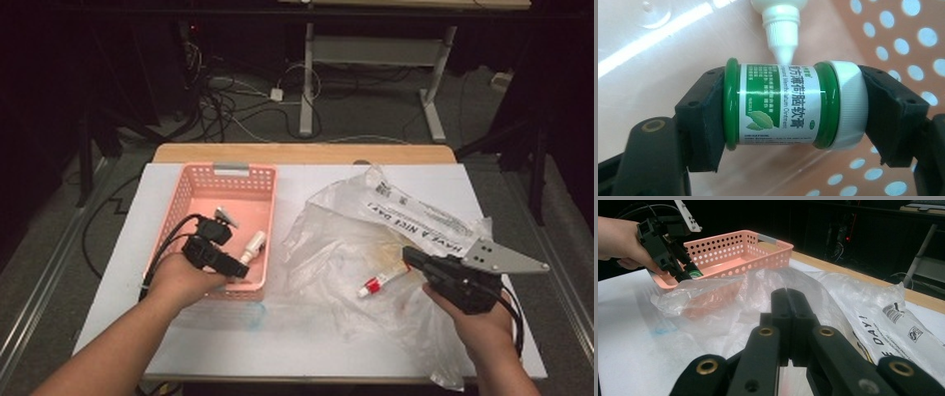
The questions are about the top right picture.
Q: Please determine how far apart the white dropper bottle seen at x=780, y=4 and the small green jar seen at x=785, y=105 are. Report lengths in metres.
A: 0.060
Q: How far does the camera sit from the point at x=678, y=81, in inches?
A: 5.2
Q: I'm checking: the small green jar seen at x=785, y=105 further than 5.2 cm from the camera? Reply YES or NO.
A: YES
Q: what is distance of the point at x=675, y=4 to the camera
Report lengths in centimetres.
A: 13.1
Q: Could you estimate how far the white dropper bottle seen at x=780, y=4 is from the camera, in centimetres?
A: 11.2
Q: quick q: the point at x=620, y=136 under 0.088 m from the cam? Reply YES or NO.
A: NO
